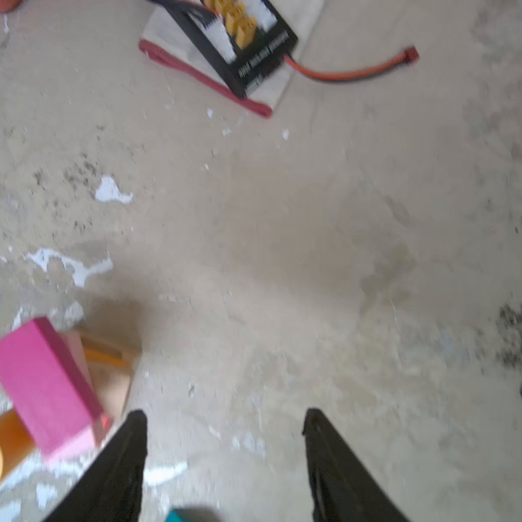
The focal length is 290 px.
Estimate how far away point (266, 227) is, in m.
0.26
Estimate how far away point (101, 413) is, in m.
0.15
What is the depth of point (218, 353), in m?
0.24
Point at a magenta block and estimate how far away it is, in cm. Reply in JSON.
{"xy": [58, 408], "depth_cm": 14.7}
